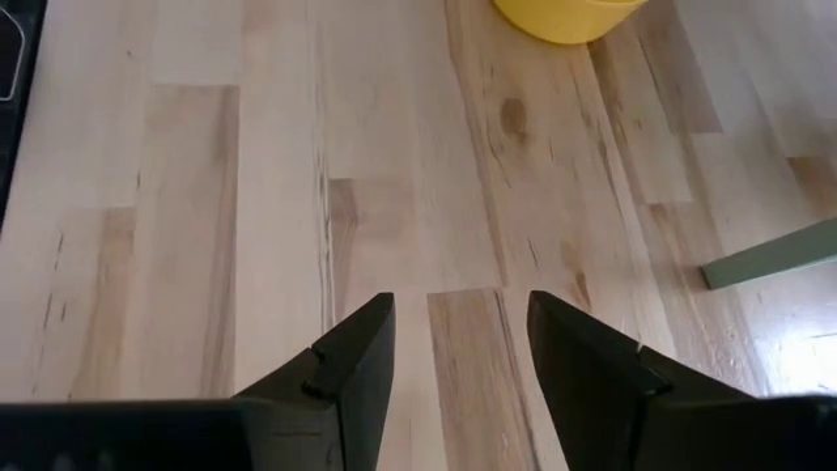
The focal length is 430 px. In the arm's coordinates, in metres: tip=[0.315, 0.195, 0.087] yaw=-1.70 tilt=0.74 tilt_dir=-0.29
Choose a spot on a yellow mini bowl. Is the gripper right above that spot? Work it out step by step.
Yellow mini bowl: pixel (568, 21)
Spot straight below the gripper: (420, 350)
Gap right in the picture ≈ 0.085 m
Gap up in the picture ≈ 0.193 m
Picture right, in the arm's axes = (cos(yaw), sin(yaw)) = (cos(-1.70), sin(-1.70)) = (-0.129, -0.992)
Picture up, in the arm's axes = (-sin(yaw), cos(yaw)) = (0.992, -0.129)
Move = gap right × picture right + gap up × picture up = 0.085 × (-0.129, -0.992) + 0.193 × (0.992, -0.129) = (0.180, -0.109) m
New position = tip + move = (0.315, 0.195) + (0.180, -0.109) = (0.495, 0.086) m
Distance to move = √(0.180² + (-0.109)²) = 0.210 m
Lined up (within 0.02 m)? 0.210 ≥ 0.02, so no
